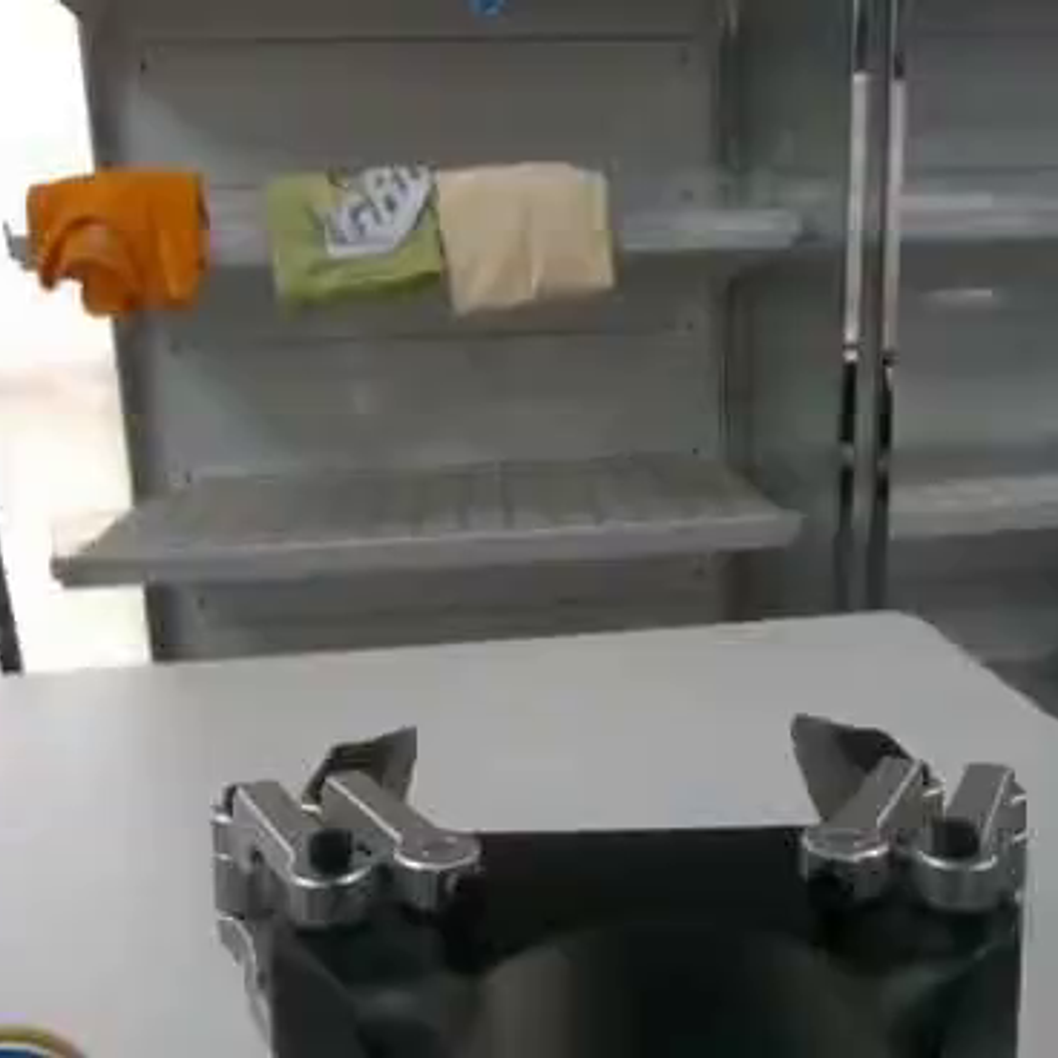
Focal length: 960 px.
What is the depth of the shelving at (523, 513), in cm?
125.1
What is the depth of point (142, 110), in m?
1.38
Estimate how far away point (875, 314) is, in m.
1.04
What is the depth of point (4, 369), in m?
1.62
